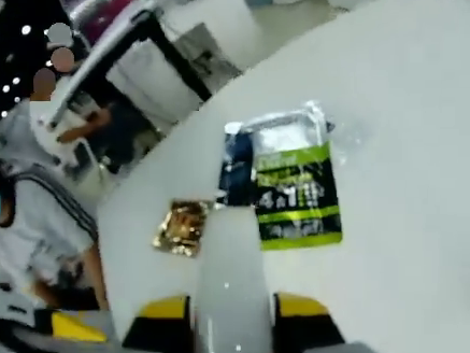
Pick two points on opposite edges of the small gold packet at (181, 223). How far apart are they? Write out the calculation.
True size ≈ 6.1 cm
Endpoints: (173, 253), (188, 200)
Size in the image = sqrt((188 - 173)^2 + (253 - 200)^2) = 55 px
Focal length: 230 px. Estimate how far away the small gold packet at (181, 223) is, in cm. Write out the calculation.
Depth = focal length * true size / size in the image = 230 * 6.1 / 55 = 25.5 cm
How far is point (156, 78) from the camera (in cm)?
137.2
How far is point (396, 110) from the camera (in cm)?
17.5
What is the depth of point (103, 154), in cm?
133.3
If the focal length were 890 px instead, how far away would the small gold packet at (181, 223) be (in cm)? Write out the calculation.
Depth = focal length * true size / size in the image = 890 * 6.1 / 55 = 98.7 cm
